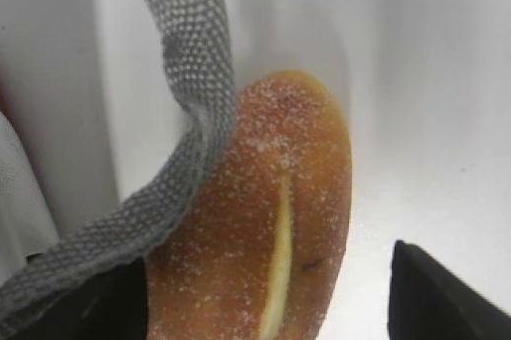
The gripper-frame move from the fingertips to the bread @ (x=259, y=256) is 1 mm left, 1 mm up and 9 mm forward.
